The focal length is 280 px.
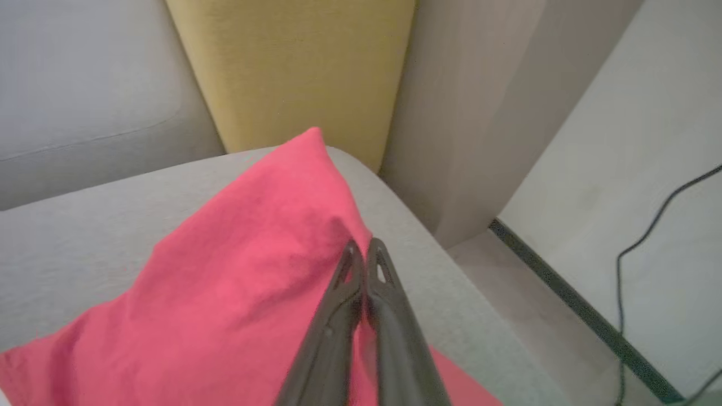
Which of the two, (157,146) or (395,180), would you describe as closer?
(157,146)

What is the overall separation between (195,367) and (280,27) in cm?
36.9

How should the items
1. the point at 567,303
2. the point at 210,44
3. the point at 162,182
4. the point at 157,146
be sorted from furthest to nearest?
1. the point at 567,303
2. the point at 157,146
3. the point at 210,44
4. the point at 162,182

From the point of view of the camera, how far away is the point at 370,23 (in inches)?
15.02

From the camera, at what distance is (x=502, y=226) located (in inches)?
30.97

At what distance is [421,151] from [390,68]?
0.175m

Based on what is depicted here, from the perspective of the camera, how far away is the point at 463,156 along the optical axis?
490 mm

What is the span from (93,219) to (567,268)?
0.861 meters

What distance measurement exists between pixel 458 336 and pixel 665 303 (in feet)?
1.974

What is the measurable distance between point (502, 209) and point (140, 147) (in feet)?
2.635

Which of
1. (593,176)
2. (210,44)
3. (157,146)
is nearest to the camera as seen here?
(210,44)

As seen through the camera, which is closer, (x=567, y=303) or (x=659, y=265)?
(x=659, y=265)

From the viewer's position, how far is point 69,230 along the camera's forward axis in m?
0.230

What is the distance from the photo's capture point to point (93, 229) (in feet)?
0.763

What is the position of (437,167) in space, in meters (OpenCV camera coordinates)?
(0.153, -0.115, 0.553)

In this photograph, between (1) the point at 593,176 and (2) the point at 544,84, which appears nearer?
(2) the point at 544,84

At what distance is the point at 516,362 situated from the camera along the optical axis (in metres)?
0.206

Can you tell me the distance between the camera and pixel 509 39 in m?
0.350

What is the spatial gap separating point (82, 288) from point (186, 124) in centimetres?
33.9

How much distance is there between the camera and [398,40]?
424mm

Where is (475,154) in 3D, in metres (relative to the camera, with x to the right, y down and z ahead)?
(0.195, -0.120, 0.470)

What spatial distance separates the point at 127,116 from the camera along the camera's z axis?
41.0 cm

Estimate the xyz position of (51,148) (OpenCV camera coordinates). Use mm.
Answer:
(-427, -107, 361)
